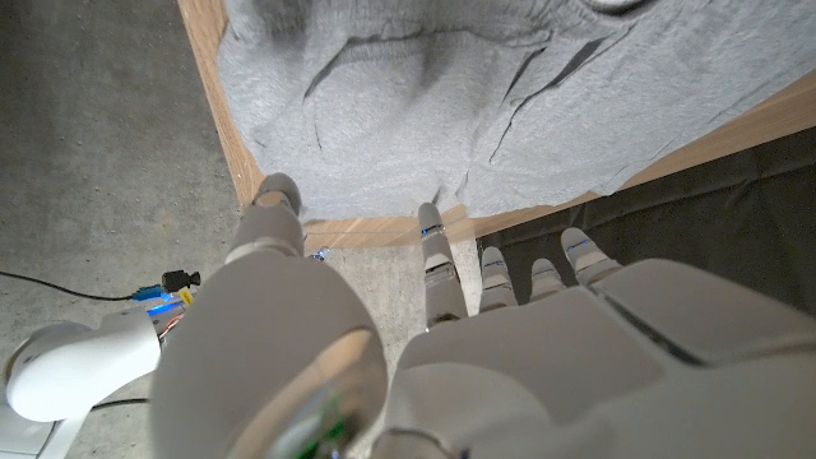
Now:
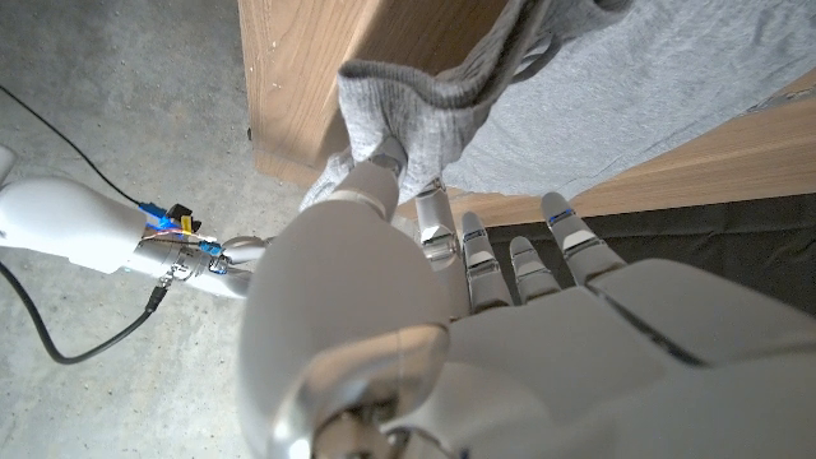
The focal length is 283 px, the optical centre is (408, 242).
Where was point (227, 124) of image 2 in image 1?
[215, 214]
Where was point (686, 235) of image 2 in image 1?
[718, 190]
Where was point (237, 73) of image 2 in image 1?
[213, 161]
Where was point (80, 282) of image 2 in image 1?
[108, 429]
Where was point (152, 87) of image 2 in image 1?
[132, 203]
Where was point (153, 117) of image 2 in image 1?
[140, 233]
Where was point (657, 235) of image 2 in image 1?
[685, 197]
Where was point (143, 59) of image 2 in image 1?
[116, 179]
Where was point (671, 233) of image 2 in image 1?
[700, 193]
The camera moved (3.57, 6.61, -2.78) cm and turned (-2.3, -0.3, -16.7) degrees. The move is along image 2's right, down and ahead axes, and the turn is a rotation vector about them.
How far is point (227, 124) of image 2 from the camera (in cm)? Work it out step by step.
In image 1: (215, 214)
Lens distortion: small, but non-square pixels can throw off triangulation
Depth ≈ 92.5 cm
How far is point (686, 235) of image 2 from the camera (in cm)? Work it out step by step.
In image 1: (718, 190)
Lens distortion: small
Corrected for the turn = (718, 190) rotated by (2.3, 0.3, 16.7) degrees = (725, 271)
Disparity in x = 725 - 686 = 39 px
Pixels from centre = 725 - 408 = 317 px
Depth = (focal length · move right - pixels from centre · move ahead) / disparity = (283 · 3.57 - 317 · (-2.78)) / 39 = (1010.31 - (-881.26)) / 39 = 1891.57 / 39 = 48.5 cm
